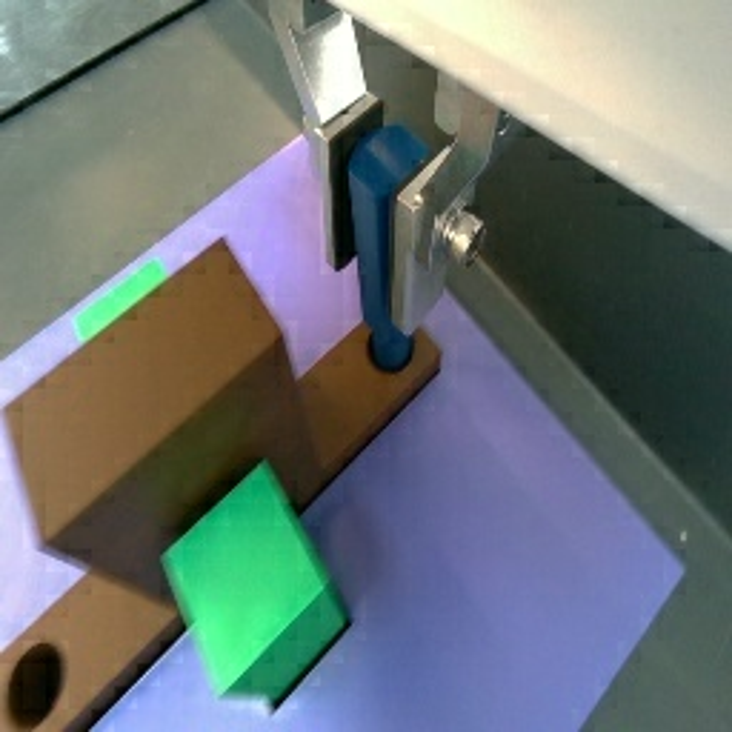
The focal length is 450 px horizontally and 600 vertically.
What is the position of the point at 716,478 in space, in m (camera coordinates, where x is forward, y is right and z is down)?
(0.205, 0.166, 0.040)

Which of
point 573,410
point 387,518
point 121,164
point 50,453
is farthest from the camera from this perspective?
point 121,164

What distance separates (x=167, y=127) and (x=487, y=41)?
1.087ft

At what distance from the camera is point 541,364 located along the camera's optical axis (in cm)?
24.7

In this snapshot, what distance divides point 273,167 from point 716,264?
20.7 cm

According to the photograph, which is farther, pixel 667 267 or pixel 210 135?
pixel 210 135

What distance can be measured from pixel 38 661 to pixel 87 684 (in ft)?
0.08

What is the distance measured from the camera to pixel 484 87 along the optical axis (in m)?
0.07

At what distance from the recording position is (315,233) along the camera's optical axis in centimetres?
22.0

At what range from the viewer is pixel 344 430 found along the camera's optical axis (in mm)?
171

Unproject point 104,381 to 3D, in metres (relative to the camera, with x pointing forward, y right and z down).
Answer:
(0.102, -0.059, 0.003)

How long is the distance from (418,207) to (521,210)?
15.5cm

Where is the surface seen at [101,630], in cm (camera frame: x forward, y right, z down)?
(14.8, -8.6, 6.7)

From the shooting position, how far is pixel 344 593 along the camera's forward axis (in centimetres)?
15.8

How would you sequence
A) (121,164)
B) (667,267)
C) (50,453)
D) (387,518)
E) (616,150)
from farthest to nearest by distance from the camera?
(121,164)
(667,267)
(387,518)
(50,453)
(616,150)

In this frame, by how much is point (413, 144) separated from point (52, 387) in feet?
0.34

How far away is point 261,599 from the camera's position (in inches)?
4.23

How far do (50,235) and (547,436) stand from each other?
1.073 ft

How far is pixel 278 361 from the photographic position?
0.363 ft

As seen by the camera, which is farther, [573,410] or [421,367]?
[573,410]

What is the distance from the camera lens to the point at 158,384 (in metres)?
0.10

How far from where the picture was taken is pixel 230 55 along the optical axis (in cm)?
36.9

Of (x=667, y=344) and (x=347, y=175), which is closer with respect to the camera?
(x=347, y=175)
